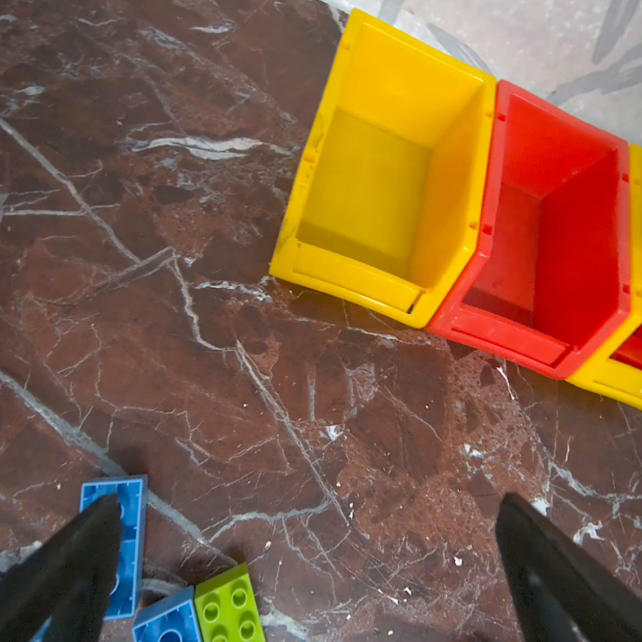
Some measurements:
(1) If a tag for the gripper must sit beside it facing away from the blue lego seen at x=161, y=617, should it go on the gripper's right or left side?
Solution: Right
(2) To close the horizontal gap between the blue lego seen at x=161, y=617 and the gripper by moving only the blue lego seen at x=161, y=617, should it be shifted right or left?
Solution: Right
